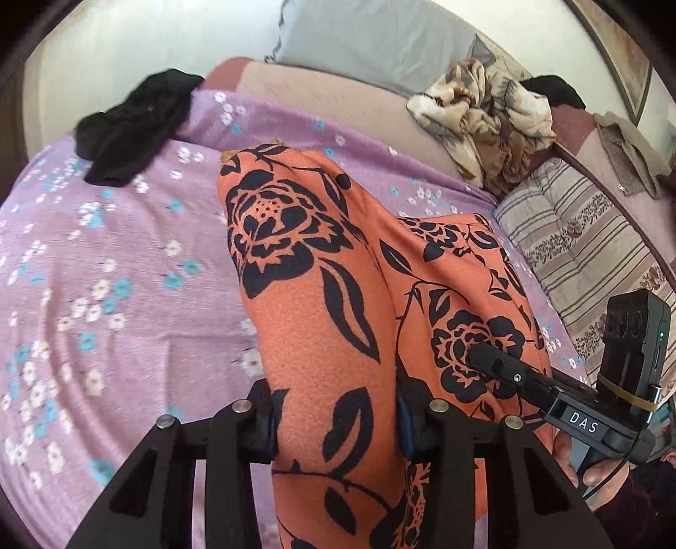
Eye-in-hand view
**Question:** How far away from the viewer does the surface at (475, 276) sit in inches?
**Answer:** Around 6.5 inches.

**Question:** whats closer to the camera the crumpled beige patterned cloth located at (481, 115) or the surface at (457, 266)
**Answer:** The surface at (457, 266).

**Question:** Find the depth of the surface at (368, 119). Report lengths in inches.
**Answer:** Around 18.8 inches.

**Question:** Work out how far the surface at (314, 226) is from the crumpled beige patterned cloth located at (481, 115). Report lengths in inches.
**Answer:** Around 28.7 inches.

**Question:** What's the camera depth reading for the surface at (386, 183) in inches?
**Answer:** Around 19.8 inches.

**Question:** I'd like to know how much farther the surface at (159, 253) is than the surface at (314, 226) from where the camera is. Report lengths in inches.
**Answer:** Around 5.7 inches.

**Question:** How far into the scene is the surface at (221, 421), counting from the camera in inches?
**Answer:** Around 2.7 inches.

**Question:** Say how far the surface at (159, 253) is from the surface at (221, 421). Report lengths in inches.
**Answer:** Around 10.2 inches.

